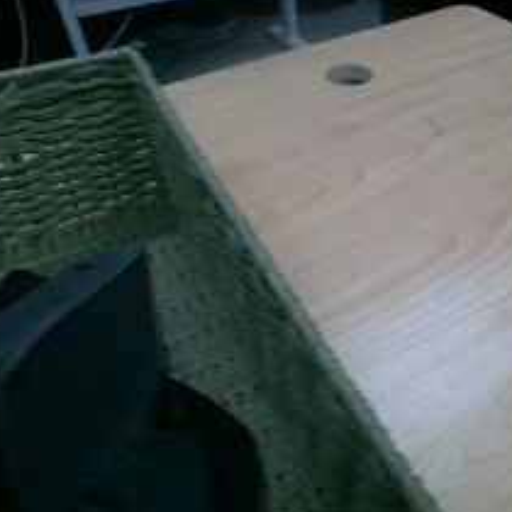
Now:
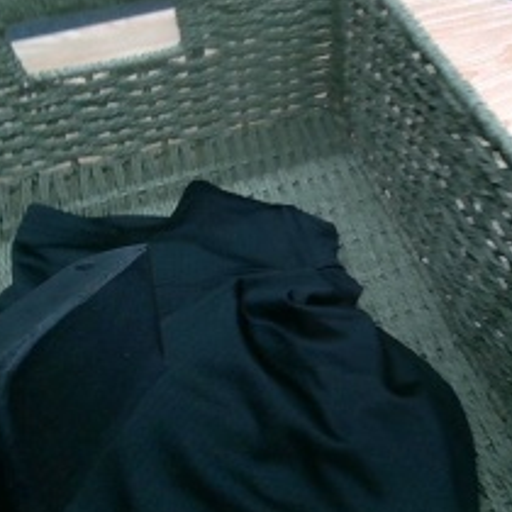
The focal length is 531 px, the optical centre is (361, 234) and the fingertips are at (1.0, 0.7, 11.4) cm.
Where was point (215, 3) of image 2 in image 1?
[23, 114]
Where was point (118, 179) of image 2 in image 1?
out of view
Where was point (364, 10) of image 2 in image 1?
[151, 110]
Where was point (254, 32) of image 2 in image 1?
[68, 136]
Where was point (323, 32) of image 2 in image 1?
[136, 130]
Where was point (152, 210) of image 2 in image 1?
out of view
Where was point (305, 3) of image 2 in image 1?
[112, 107]
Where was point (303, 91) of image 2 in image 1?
[130, 182]
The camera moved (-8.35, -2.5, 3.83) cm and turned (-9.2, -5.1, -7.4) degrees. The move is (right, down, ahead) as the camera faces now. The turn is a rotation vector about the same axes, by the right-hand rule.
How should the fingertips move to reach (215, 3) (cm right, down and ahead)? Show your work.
In image 1: (23, 114)
Lens distortion: small
Without the rotation = (23, 114) rotated by (9.2, 5.1, 7.4) degrees = (93, -12)
Disparity in x = 93 − 215 = -122 px
Pixels from centre = 93 − 361 = -268 px
Depth = (focal length × move right − pixels from centre × move ahead) ÷ disparity = (531 × (-8.35) − (-268) × 3.83) ÷ (-122) = (-4433.85 − (-1026.44)) ÷ (-122) = -3407.41 ÷ (-122) = 27.9 cm
Right of the camera = (x − centre x) × depth ÷ focal length = (215 − 361) × 27.9 ÷ 531 = -7.7 cm
Down from the camera = (y − centre y) × depth ÷ focal length = (3 − 234) × 27.9 ÷ 531 = -12.1 cm
From the fingertips = (right, down, depth) − fingertips = (-7.7, -12.1, 27.9) − (1.0, 0.7, 11.4) = (-8.7, -12.8, 16.5) cm
Between the fingers? no
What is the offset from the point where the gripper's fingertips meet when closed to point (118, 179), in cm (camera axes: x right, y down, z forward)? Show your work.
In image 1: out of view, so can't triangulate
Depth by eye ≈ 31.3 cm
Right of the camera = (x − centre x) × depth ÷ focal length = (118 − 361) × 31.3 ÷ 531 = -14.3 cm
Down from the camera = (y − centre y) × depth ÷ focal length = (179 − 234) × 31.3 ÷ 531 = -3.2 cm
From the fingertips = (right, down, depth) − fingertips = (-14.3, -3.2, 31.3) − (1.0, 0.7, 11.4) = (-15.3, -3.9, 19.9) cm
Between the fingers? no
